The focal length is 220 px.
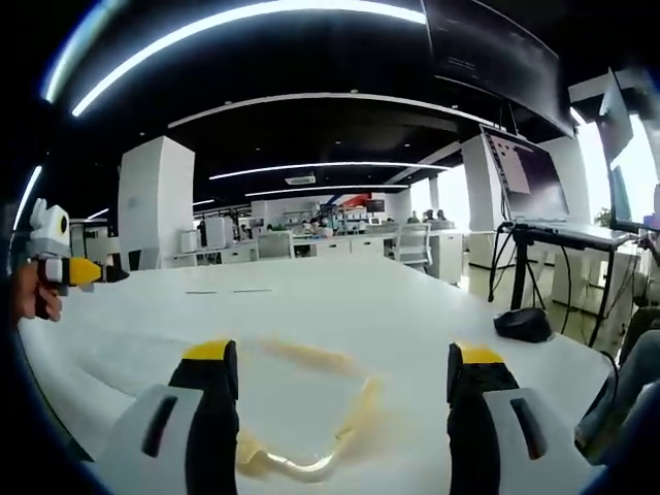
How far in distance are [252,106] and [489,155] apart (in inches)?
173.48

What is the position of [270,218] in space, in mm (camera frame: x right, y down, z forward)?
(-1886, -877, 5434)

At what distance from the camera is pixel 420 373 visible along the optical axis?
20.2cm

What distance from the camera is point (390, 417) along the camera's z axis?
0.146 meters

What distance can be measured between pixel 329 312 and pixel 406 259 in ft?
8.231

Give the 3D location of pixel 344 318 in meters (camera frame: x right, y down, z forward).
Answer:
(0.004, 0.120, 0.379)

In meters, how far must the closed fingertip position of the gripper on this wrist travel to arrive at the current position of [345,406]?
0.098

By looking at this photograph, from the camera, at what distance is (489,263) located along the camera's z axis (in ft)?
11.804

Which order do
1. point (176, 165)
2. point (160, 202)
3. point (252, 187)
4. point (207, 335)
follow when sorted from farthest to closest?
point (252, 187) > point (176, 165) > point (160, 202) > point (207, 335)

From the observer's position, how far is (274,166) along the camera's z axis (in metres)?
5.014

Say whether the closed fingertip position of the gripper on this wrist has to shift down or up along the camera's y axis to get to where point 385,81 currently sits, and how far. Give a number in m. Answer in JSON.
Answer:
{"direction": "up", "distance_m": 2.432}

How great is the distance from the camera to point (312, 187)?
5.453 metres

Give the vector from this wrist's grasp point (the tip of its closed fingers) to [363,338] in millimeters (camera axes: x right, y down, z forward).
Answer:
(19, 72, 171)

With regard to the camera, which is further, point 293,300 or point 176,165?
point 176,165

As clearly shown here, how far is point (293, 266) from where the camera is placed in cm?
94.6

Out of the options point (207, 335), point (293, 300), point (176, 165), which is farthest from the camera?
point (176, 165)

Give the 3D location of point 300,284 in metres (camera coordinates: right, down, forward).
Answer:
(-0.125, 0.097, 0.632)

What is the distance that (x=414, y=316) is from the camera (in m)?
0.360

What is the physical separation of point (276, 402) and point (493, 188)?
4.665 metres

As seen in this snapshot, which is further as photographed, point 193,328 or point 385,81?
point 385,81

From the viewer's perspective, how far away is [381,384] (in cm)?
19.6

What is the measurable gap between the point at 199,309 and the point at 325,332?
1.062ft

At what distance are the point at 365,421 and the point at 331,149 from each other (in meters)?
5.214

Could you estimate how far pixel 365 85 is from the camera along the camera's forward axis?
2.390 meters

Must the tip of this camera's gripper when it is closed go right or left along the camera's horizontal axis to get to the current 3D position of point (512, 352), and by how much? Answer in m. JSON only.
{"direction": "right", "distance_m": 0.204}

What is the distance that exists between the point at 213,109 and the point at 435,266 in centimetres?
391.1

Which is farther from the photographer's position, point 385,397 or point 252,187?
point 252,187
